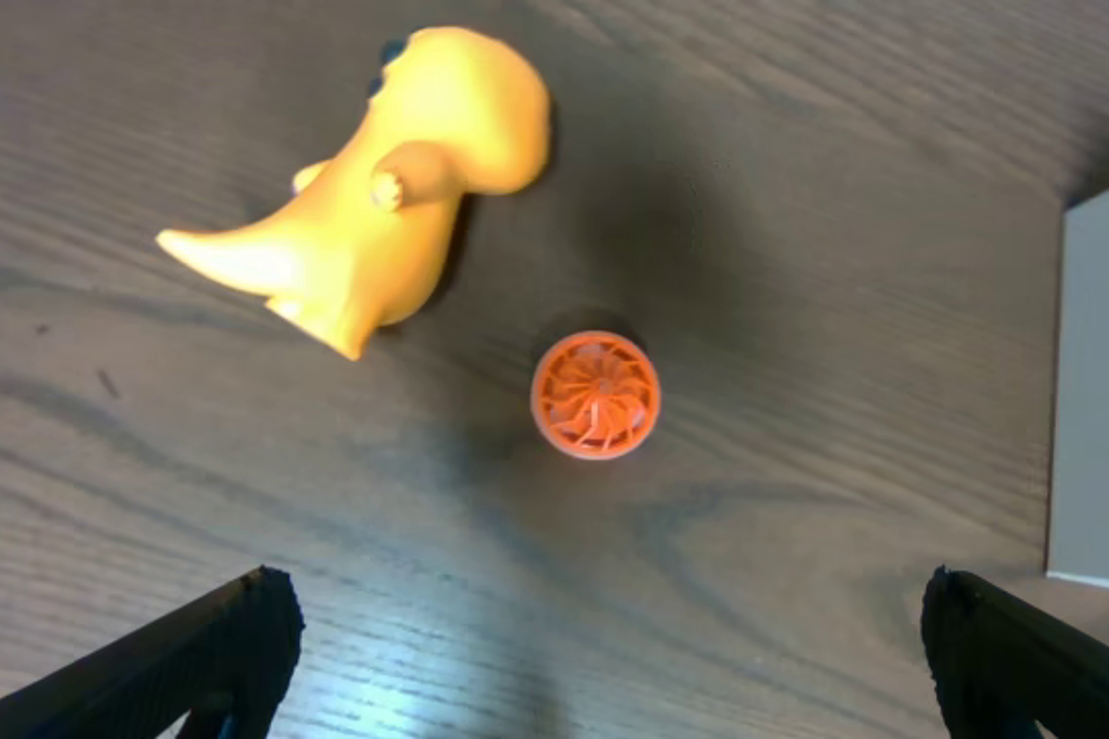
**If I drag the orange disc near (596, 380) straight toward the yellow dinosaur toy near (341, 257), which way does it move in the image, left or right?**
Left.

**Suppose the yellow dinosaur toy near (341, 257) and the orange disc near (596, 380) swapped positions. From the camera's view, which side of the orange disc near (596, 380) would the yellow dinosaur toy near (341, 257) sit on, right or left?**
Right.

